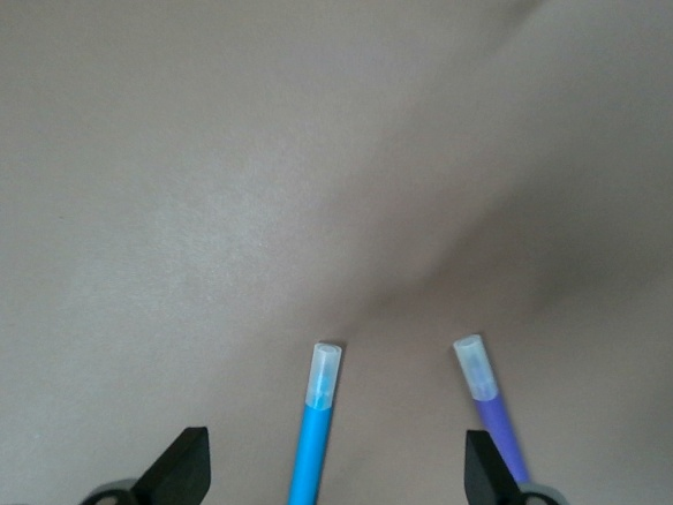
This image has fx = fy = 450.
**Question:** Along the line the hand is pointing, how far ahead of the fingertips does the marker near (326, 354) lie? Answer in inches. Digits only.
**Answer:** 3.4

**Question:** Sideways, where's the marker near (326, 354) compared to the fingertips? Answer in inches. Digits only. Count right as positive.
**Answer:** -0.5

